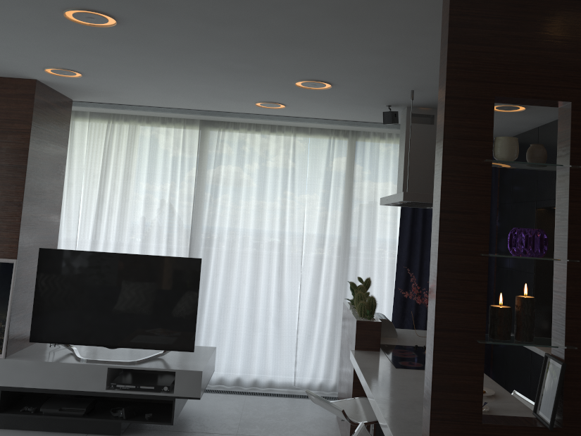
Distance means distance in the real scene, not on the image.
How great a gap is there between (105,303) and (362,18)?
122 inches

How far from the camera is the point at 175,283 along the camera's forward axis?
482 cm

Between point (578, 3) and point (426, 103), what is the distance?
2.39 metres

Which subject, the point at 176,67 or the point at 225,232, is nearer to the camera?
the point at 176,67

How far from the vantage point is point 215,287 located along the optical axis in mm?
6149

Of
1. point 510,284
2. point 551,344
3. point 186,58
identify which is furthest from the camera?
point 510,284

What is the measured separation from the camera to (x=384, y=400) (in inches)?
125

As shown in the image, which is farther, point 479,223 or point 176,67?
point 176,67

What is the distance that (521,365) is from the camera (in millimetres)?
5306

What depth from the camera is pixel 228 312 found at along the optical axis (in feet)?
20.2

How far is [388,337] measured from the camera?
195 inches

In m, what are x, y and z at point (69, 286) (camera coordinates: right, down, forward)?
(-1.67, 0.51, 4.81)

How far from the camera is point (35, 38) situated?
351 centimetres

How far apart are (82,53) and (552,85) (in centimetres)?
279

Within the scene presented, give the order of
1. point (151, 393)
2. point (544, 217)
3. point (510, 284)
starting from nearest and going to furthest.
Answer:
point (151, 393), point (544, 217), point (510, 284)

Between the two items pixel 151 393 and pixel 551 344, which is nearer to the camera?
pixel 551 344

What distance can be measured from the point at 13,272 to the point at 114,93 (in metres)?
1.56

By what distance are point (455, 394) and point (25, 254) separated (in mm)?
3706

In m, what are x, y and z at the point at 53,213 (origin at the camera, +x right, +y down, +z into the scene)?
(-1.98, -0.04, 5.28)

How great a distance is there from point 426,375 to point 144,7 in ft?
6.58

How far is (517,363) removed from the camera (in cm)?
539

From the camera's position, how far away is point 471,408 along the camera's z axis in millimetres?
2139

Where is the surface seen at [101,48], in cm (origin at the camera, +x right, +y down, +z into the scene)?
(-111, -100, 362)
